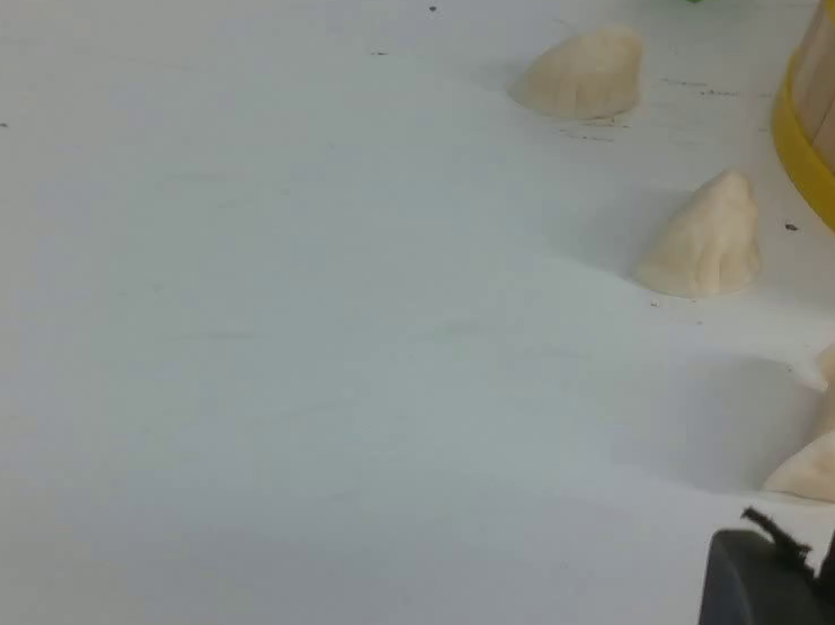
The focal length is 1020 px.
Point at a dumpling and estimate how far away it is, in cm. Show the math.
Location: (700, 262)
Opposite edges: (677, 216), (750, 279)
Size in the image = √((750 − 677)² + (279 − 216)²) = 96 px
Physical size ≈ 3.1 cm
Distance = focal length × physical size / size in the image = 1020 × 3.1 / 96 = 32.9 cm
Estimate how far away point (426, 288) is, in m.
0.305
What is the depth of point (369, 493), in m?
0.249
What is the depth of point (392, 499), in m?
0.249
